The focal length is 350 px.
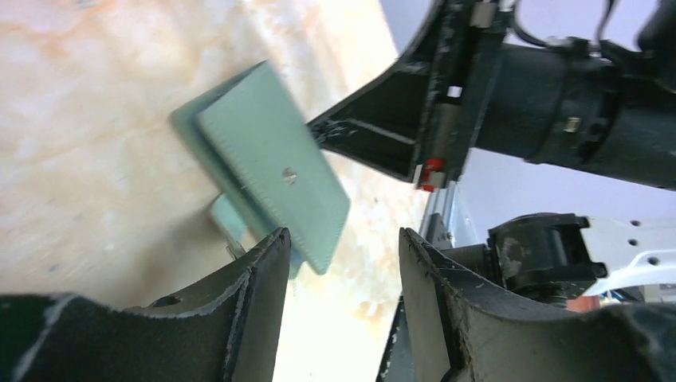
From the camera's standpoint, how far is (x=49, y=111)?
0.360 ft

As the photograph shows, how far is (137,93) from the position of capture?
0.138 metres

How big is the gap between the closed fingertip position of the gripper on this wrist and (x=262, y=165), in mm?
57

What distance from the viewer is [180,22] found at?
0.545 ft

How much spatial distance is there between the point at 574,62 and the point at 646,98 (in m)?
0.034

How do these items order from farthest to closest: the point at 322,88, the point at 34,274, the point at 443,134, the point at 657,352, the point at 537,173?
1. the point at 537,173
2. the point at 322,88
3. the point at 443,134
4. the point at 34,274
5. the point at 657,352

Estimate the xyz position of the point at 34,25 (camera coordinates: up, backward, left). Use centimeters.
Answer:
(5.4, -11.2, 10.1)

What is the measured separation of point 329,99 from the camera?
0.944 ft

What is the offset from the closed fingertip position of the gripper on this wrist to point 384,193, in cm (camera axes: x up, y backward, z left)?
(1.7, -19.5, -4.1)

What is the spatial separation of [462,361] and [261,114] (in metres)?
0.149

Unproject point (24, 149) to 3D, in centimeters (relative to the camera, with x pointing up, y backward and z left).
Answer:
(1.3, -10.2, 9.6)

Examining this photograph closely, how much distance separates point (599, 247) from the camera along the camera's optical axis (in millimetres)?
305

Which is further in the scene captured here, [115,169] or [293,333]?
[293,333]

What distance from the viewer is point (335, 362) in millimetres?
211

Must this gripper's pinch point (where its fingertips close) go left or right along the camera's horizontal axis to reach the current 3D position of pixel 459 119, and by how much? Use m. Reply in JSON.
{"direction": "right", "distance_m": 0.056}

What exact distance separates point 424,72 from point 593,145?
8.9 centimetres

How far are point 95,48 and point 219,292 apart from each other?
11.1cm

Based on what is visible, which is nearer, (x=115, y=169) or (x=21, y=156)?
(x=21, y=156)

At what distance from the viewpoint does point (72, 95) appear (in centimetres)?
11.7

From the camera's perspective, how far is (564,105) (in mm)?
159

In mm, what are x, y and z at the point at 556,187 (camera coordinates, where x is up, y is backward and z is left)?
(6, -608, -378)

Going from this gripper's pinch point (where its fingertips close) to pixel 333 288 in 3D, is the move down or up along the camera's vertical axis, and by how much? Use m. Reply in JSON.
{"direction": "down", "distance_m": 0.045}

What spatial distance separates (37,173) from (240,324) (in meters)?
0.082

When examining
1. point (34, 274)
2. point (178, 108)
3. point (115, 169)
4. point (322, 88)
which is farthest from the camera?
point (322, 88)

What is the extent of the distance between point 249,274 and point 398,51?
0.544 m

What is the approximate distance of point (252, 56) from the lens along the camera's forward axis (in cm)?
21.0

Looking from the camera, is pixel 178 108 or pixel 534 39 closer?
pixel 178 108
